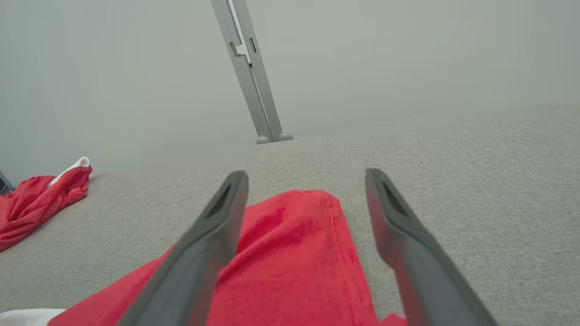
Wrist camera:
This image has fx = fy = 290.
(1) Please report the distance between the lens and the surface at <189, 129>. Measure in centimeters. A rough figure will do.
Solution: Roughly 85 cm from the viewpoint.
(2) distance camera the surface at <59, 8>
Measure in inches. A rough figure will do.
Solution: Maybe 28 in.
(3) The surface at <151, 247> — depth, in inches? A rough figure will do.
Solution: Close to 13 in.
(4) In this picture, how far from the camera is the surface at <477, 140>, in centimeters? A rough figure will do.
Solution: Depth: 35 cm.
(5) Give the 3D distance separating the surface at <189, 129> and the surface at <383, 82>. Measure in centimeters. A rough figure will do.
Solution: ~55 cm
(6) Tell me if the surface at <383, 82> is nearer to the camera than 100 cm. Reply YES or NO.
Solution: YES
